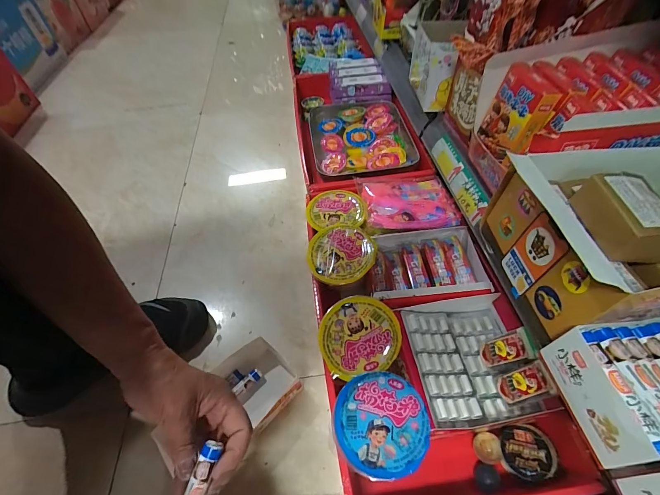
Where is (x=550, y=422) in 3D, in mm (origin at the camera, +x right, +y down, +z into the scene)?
(227, 180, 336)

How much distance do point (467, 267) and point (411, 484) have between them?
26.0 cm

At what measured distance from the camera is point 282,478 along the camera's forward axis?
0.389 m

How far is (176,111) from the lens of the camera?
39.86 inches

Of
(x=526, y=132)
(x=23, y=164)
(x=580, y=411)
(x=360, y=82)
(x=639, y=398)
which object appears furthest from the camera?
(x=360, y=82)

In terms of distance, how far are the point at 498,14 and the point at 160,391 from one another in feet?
1.684

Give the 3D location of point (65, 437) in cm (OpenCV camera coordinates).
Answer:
(-35.6, 25.6, 43.9)

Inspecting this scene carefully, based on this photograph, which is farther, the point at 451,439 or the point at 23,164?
the point at 451,439

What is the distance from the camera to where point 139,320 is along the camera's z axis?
0.988 ft

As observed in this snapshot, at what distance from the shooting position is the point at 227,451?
0.906ft

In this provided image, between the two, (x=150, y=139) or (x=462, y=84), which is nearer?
(x=462, y=84)

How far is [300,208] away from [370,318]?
36.7 cm

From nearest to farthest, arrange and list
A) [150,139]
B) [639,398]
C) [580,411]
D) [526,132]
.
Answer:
1. [639,398]
2. [580,411]
3. [526,132]
4. [150,139]

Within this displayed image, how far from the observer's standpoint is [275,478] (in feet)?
1.277

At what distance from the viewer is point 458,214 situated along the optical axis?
490mm

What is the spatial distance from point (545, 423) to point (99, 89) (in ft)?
5.129

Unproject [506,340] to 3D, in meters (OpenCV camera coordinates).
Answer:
(0.195, 0.103, 0.360)

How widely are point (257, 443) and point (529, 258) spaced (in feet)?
1.254

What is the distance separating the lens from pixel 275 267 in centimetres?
59.3

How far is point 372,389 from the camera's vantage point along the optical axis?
33.8 cm

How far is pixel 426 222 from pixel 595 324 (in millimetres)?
272

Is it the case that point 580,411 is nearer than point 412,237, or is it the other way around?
point 580,411

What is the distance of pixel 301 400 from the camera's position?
17.45 inches
